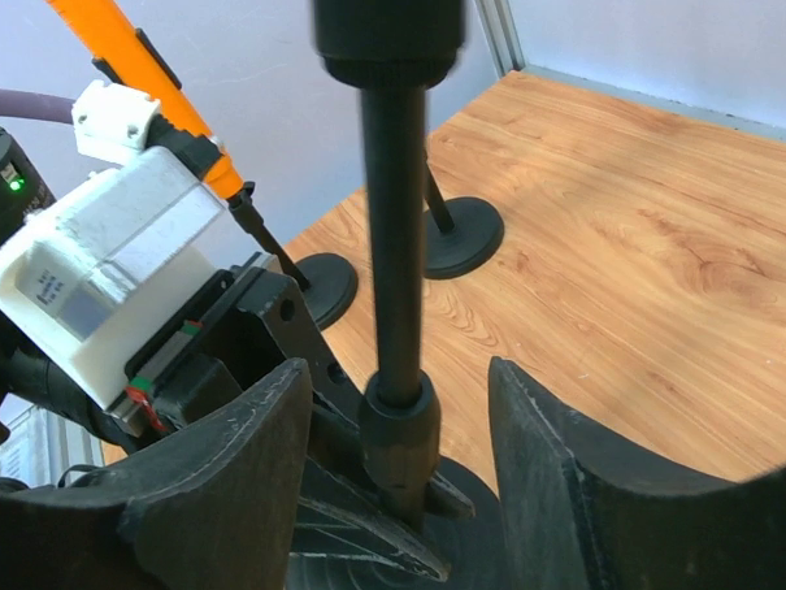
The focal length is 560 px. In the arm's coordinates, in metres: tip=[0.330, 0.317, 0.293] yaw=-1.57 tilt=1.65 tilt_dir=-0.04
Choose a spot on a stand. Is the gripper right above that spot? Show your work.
Stand: at (465, 229)
Spot straight below the gripper: (384, 378)
Offset right in the picture: about -0.024 m, after correcting for the viewing angle (in raw pixels, the point is right of the landing spot)
Offset up in the picture: about 0.371 m
Picture right, in the arm's axes = (cos(yaw), sin(yaw)) = (cos(-1.57), sin(-1.57)) = (0.001, -1.000)
Picture up, in the arm's axes = (-sin(yaw), cos(yaw)) = (1.000, 0.001)
Move = offset right * picture right + offset up * picture up = -0.024 * (0.001, -1.000) + 0.371 * (1.000, 0.001) = (0.371, 0.024) m
New position = tip + move = (0.330, 0.317) + (0.371, 0.024) = (0.701, 0.341) m
Distance to move = sqrt(0.371^2 + 0.024^2) = 0.372 m
Lined up (within 0.02 m)? 0.372 >= 0.02, so no
